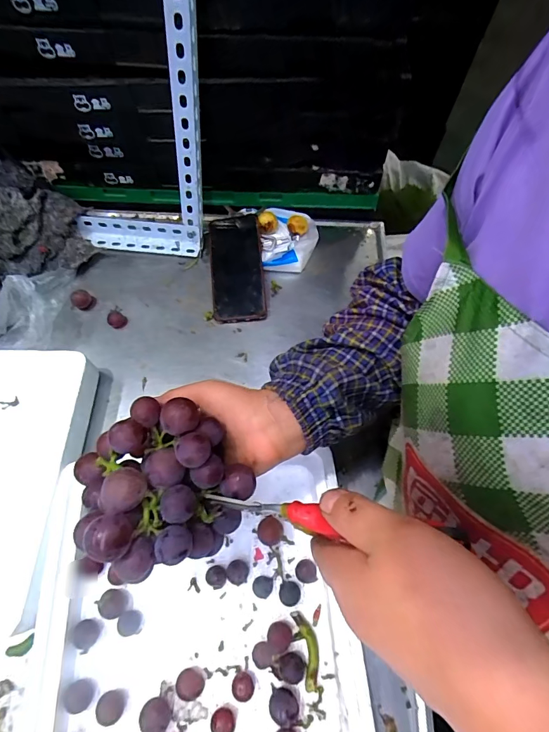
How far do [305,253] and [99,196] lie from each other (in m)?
0.349

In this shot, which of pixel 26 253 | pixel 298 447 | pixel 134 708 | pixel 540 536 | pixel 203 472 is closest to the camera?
pixel 540 536

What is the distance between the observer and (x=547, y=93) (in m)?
0.193

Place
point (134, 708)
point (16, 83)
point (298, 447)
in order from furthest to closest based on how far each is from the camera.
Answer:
point (16, 83), point (134, 708), point (298, 447)

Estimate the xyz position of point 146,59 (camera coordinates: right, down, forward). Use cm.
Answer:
(-15.0, -35.8, 43.8)

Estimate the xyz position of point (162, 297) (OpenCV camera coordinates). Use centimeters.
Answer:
(-16.6, -10.2, 56.9)

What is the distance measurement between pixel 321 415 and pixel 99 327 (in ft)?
1.251

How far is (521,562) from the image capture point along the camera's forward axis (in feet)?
0.763

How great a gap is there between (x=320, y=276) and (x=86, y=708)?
56.9 cm

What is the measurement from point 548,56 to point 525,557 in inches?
10.50

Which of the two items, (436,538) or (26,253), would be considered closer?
(436,538)

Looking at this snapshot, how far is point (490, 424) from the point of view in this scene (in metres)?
0.217

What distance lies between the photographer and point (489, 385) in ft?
0.715

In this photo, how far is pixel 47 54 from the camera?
44.0cm

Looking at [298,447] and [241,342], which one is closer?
[298,447]

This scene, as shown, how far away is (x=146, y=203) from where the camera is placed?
62.5 cm

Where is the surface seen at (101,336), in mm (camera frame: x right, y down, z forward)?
(-246, -42, 544)

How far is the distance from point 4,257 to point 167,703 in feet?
1.962

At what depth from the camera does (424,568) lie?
0.537 feet

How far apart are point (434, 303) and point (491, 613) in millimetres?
175

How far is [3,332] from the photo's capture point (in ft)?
1.741

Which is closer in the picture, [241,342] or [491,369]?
[491,369]

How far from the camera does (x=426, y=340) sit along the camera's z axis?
0.878 feet
